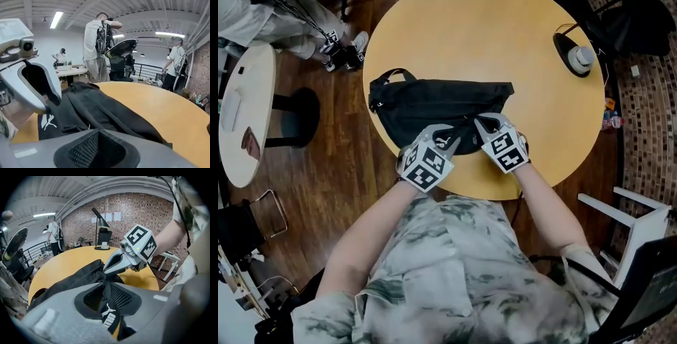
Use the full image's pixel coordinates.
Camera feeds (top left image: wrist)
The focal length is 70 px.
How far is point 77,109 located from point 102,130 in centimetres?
9.5

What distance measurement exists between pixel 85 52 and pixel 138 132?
4.157 feet

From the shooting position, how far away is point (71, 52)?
12.270ft

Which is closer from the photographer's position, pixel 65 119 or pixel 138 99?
pixel 65 119

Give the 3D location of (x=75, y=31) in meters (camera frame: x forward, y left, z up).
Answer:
(3.563, 1.675, 3.152)

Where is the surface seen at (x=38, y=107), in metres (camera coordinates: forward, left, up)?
(0.060, 0.078, -0.025)

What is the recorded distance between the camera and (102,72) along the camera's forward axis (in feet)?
3.643

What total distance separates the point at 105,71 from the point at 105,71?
0.070 ft

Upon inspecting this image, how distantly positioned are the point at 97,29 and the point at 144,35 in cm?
468.0

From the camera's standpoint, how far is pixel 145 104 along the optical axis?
291 mm

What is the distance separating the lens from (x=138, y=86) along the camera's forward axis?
0.530 metres

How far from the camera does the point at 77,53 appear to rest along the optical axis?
404.2 cm

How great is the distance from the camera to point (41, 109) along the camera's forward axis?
0.207 feet

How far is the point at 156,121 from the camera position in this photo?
7.39 inches

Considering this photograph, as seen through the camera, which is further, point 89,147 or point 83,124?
point 83,124

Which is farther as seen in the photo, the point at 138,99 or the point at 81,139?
the point at 138,99

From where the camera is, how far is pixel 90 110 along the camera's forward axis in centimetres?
16.0
